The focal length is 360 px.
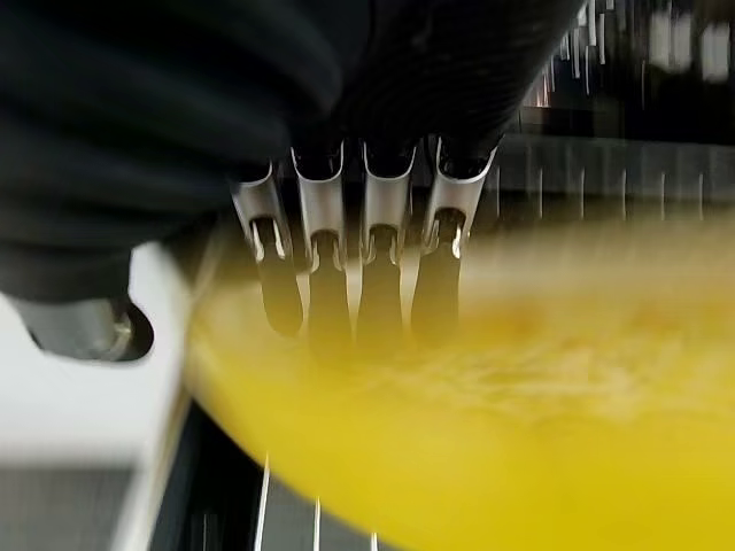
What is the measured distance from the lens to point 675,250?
0.116 m

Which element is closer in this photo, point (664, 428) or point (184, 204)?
point (184, 204)

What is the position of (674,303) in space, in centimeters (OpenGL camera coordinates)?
(10.3, -0.3, -11.5)

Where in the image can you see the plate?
(518, 390)

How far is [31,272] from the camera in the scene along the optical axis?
6.4 centimetres

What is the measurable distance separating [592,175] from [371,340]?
100 millimetres

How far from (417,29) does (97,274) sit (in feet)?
0.235

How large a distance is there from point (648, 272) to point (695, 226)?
0.019 metres

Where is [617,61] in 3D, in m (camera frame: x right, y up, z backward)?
(0.110, 0.097, -0.149)

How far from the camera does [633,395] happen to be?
0.383 ft

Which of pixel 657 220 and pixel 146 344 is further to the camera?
pixel 657 220

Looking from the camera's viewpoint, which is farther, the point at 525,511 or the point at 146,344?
the point at 525,511

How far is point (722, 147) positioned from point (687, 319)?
0.281 ft

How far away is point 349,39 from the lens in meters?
0.047

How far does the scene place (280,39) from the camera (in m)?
0.041

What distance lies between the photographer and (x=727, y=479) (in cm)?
10.0

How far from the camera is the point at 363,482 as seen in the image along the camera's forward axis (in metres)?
0.117

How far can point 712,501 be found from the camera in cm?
10.2
